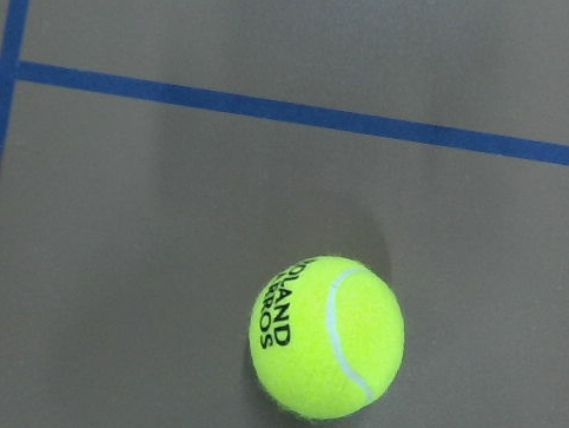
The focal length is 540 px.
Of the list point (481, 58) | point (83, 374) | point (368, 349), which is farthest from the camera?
point (83, 374)

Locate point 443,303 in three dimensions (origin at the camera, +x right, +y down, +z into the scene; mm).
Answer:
(82, 46, 279)

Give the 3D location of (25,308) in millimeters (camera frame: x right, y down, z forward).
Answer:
(-133, 48, 290)

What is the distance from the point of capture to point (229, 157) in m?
0.279

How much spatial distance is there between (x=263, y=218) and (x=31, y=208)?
119 mm

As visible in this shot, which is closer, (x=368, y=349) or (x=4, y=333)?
(x=368, y=349)

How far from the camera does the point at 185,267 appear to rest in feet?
0.932

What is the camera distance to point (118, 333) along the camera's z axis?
0.288m

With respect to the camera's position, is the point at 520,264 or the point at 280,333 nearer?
the point at 280,333

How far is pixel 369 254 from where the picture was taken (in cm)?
27.9

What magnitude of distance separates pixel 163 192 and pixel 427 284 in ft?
0.471

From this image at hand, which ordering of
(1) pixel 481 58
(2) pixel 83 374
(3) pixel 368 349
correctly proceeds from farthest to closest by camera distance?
1. (2) pixel 83 374
2. (1) pixel 481 58
3. (3) pixel 368 349

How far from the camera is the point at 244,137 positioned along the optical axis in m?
0.278

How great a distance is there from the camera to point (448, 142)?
273 mm

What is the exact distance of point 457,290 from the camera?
10.96 inches

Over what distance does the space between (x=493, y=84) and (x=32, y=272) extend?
255 mm

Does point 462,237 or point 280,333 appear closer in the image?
point 280,333

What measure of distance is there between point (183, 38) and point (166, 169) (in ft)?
0.221

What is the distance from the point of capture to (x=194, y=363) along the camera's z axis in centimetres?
28.7

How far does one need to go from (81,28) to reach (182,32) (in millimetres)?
51

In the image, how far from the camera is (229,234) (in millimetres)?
282

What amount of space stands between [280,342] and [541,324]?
146mm

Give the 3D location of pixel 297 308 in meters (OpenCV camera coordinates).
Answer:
(0.005, 0.038, 0.221)
